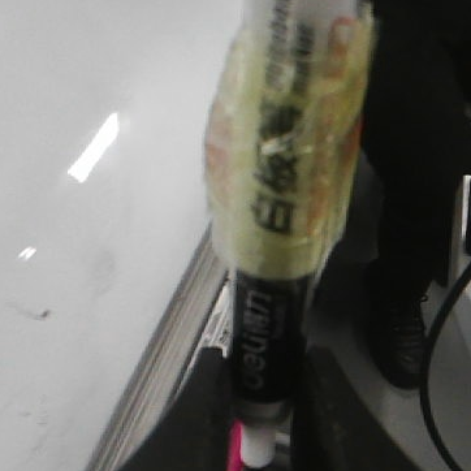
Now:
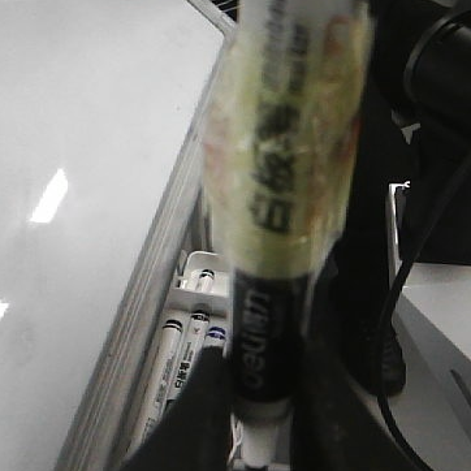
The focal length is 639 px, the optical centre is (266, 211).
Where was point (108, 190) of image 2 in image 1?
[196, 135]
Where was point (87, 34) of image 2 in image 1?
out of view
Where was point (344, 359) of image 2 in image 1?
[366, 338]
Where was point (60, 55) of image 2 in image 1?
out of view
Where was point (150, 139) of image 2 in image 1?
hidden
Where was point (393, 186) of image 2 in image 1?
[468, 178]
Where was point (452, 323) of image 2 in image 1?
out of view
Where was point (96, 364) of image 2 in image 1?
[167, 306]
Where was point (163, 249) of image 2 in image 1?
hidden
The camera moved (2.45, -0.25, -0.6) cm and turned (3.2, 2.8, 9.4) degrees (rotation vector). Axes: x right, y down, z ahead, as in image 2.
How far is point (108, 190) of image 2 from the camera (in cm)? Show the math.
Same point in image 1: (196, 135)
Lens distortion: small
Corrected for the turn = (196, 135) rotated by (-3.2, -2.8, -9.4) degrees = (156, 185)
Shift in x = 156 − 108 = 48 px
Pixels from centre = 156 − 266 = -110 px
Depth = (focal length × move right − pixels from centre × move ahead) / shift = (639 × 2.45 − (-110) × (-0.6)) / 48 = (1565.55 − 66) / 48 = 1499.55 / 48 = 31.2 cm
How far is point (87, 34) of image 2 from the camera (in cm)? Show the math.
Same point in image 1: out of view, so can't triangulate
Estimated depth ≈ 36.8 cm
